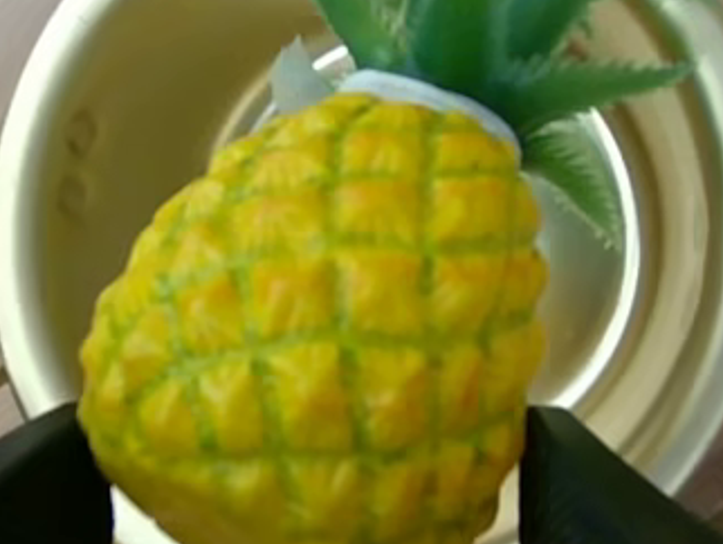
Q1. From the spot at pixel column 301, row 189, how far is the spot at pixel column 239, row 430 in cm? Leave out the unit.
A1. 2.8

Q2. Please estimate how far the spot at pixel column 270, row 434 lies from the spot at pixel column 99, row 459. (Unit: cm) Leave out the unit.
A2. 2.9

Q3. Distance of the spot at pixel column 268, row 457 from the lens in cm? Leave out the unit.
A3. 9.6

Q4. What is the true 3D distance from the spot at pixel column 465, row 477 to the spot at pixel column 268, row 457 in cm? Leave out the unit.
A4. 2.4

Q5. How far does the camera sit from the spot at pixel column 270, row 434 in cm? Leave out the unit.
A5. 9.6

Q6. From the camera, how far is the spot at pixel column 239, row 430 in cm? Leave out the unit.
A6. 9.6

